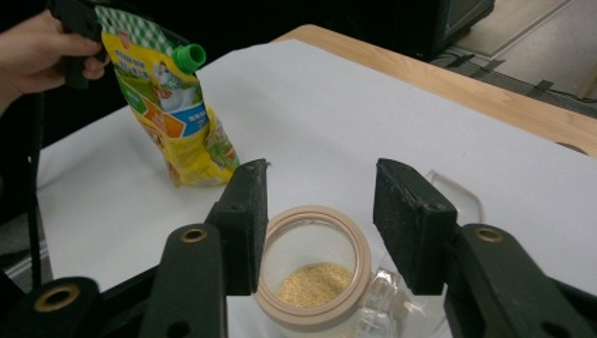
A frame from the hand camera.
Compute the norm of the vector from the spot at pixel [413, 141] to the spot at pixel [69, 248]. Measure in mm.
433 millimeters or so.
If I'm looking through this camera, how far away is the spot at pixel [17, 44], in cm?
The depth is 32 centimeters.
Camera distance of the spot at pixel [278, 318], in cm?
Estimated at 18 centimeters.
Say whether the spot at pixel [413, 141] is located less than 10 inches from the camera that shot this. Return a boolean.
false
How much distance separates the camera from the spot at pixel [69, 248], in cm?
36 centimeters or so.
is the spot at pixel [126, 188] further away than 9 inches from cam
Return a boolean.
true
